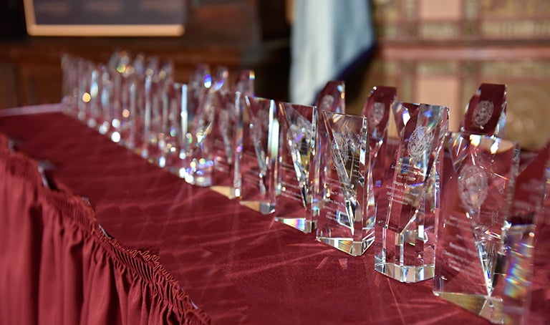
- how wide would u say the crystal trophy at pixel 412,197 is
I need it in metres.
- Roughly 0.06 m.
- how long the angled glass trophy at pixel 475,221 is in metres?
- Roughly 0.18 m.
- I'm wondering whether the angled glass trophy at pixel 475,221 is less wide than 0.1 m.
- Yes.
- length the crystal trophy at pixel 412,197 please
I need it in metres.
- Roughly 0.20 m.
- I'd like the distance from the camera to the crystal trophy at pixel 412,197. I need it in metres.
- Roughly 0.98 m.
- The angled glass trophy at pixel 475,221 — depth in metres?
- Roughly 0.91 m.
